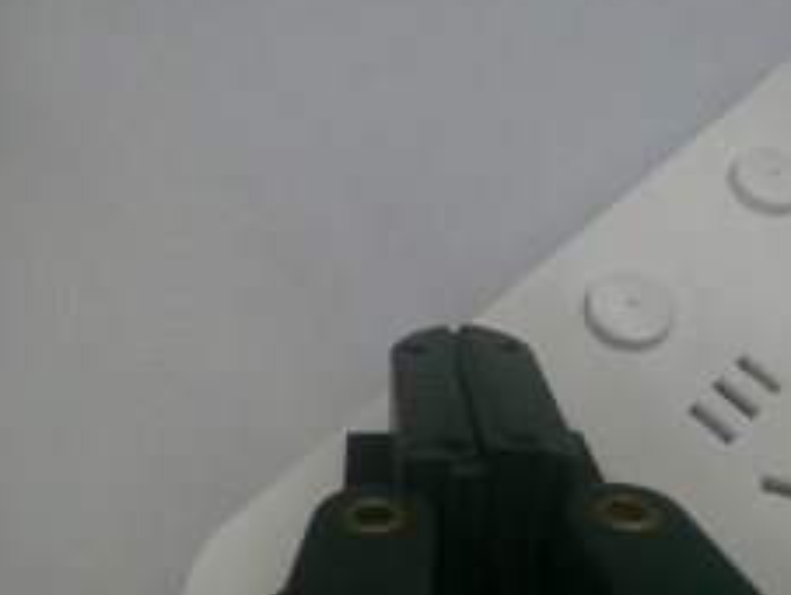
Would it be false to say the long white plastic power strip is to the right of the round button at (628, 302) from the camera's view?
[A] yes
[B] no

[B]

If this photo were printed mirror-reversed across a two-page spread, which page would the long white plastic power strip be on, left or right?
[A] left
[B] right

[A]

